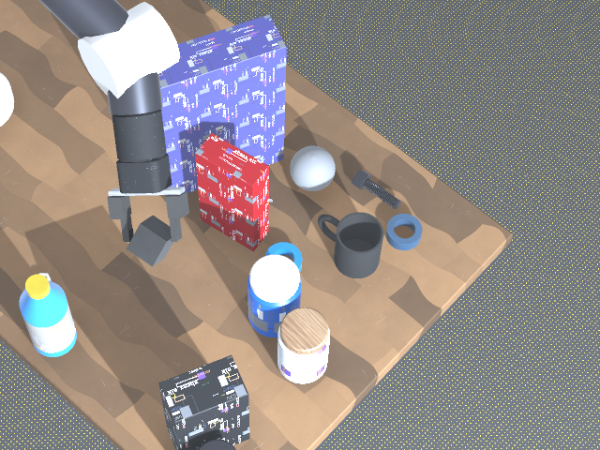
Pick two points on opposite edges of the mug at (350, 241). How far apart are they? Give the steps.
Physical size: about 9.3 cm
Edges: (349, 214), (353, 278)
Size in the image = sqrt((353 - 349)^2 + (278 - 214)^2) = 64 px
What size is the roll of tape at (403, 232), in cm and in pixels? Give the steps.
Physical size: about 5.0 cm
Edges: (386, 232), (421, 232)
Size in the image = 421 - 386 = 35 px
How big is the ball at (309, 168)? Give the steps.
Physical size: about 6.5 cm
Edges: (290, 168), (335, 168)
Size in the image = 335 - 290 = 45 px
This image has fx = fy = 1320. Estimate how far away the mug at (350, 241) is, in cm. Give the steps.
Distance from the camera = focal length * physical size / size in the image = 1320 * 9.3 / 64 = 191.8 cm
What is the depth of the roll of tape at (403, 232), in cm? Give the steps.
Distance from the camera = focal length * physical size / size in the image = 1320 * 5.0 / 35 = 188.6 cm
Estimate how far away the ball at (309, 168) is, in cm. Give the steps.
Distance from the camera = focal length * physical size / size in the image = 1320 * 6.5 / 45 = 190.7 cm
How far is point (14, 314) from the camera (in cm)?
185.2
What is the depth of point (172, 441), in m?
1.751
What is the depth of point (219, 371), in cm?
164.3
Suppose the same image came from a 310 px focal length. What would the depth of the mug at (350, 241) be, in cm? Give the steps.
Distance from the camera = focal length * physical size / size in the image = 310 * 9.3 / 64 = 45.0 cm
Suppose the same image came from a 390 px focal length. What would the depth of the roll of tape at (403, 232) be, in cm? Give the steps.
Distance from the camera = focal length * physical size / size in the image = 390 * 5.0 / 35 = 55.7 cm
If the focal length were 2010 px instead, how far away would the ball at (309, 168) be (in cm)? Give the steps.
Distance from the camera = focal length * physical size / size in the image = 2010 * 6.5 / 45 = 290.3 cm
